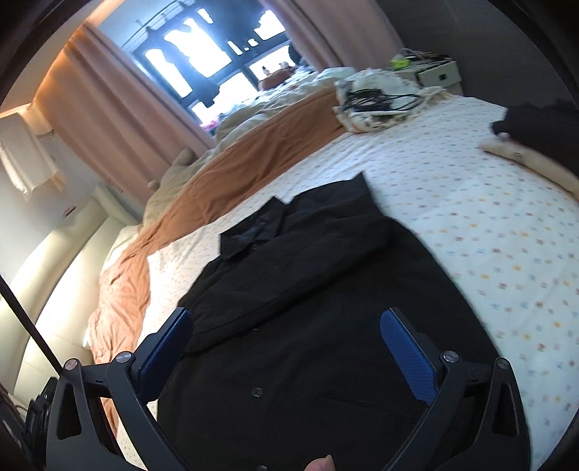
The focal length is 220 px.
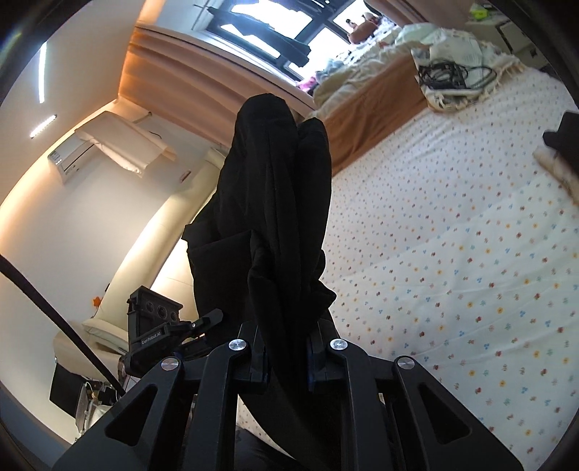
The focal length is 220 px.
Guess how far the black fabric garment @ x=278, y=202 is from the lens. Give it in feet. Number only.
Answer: 0.3
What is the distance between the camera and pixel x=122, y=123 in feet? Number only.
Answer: 4.8
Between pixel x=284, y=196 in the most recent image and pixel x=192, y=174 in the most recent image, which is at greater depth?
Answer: pixel x=192, y=174 in the most recent image
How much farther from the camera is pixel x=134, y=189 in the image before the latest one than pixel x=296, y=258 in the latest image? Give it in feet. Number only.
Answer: 4.4
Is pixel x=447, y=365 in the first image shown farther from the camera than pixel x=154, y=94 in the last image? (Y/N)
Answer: N
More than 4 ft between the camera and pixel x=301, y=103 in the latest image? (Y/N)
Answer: Y
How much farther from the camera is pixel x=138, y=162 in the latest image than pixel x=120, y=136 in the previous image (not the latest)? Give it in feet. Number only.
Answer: 0.7
